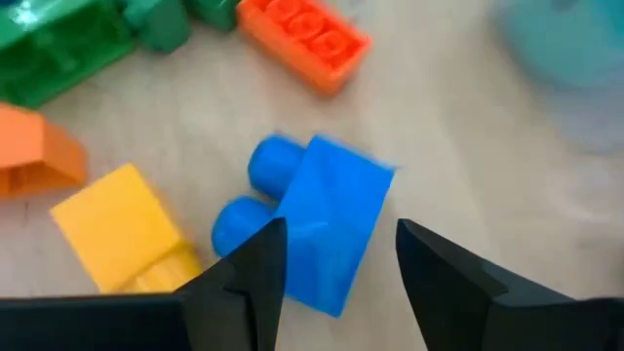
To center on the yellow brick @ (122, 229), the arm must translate left.
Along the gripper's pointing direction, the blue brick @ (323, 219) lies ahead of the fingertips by one centimetre.
